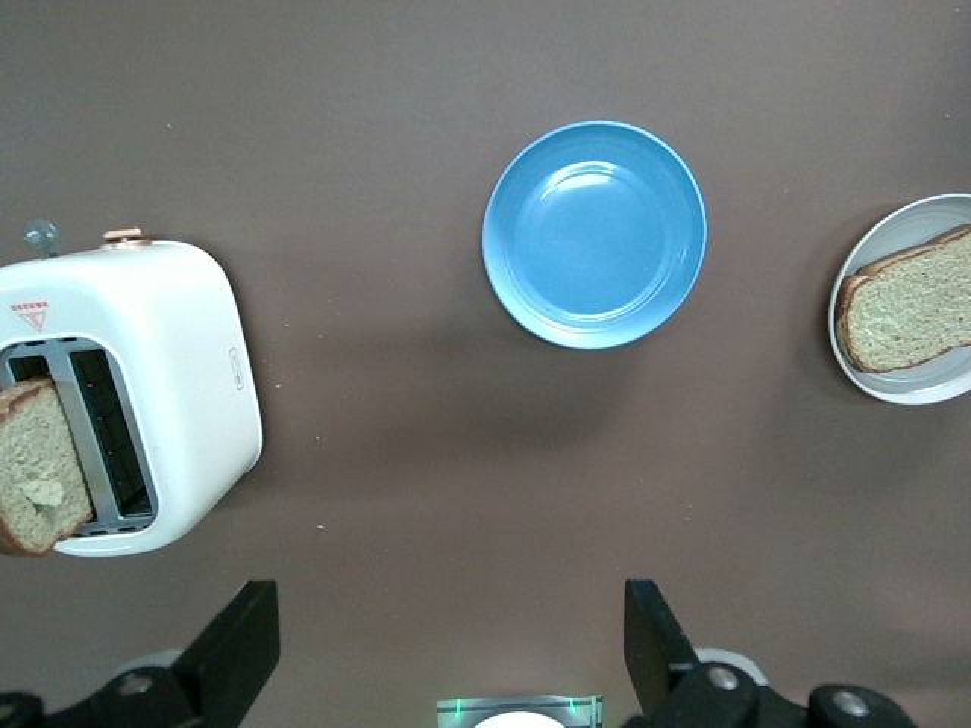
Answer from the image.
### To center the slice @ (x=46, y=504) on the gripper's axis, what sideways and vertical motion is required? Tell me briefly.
Move 11.3 in to the left and 1.8 in down.

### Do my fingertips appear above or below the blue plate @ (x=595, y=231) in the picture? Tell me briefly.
The fingertips appear below the blue plate @ (x=595, y=231) in the picture.

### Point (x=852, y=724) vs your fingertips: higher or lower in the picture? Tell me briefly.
In the picture, point (x=852, y=724) appears lower than the fingertips.

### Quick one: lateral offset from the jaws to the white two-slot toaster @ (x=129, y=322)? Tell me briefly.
About 9.3 in to the left.

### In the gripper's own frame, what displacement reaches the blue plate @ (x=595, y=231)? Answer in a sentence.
It's 4.1 in to the right, 6.1 in up and 15.2 in forward in the gripper's frame.

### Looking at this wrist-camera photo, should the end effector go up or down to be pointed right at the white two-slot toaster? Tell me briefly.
Should be up.

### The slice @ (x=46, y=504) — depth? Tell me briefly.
15.3 in or so.

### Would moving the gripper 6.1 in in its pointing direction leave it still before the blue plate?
Yes.

